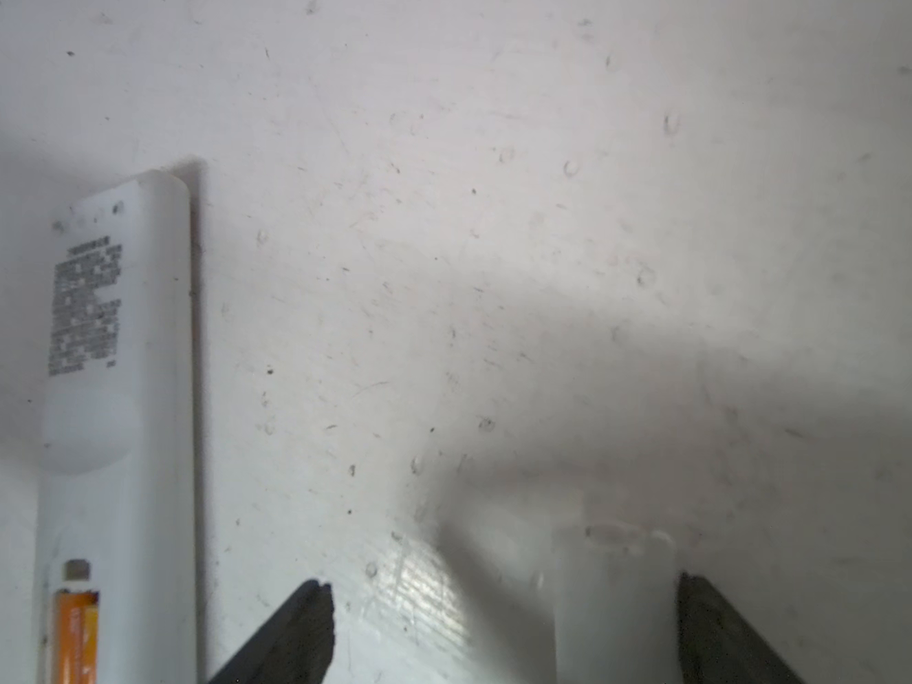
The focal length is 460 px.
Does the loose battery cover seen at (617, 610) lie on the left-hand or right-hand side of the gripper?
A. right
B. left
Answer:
A.
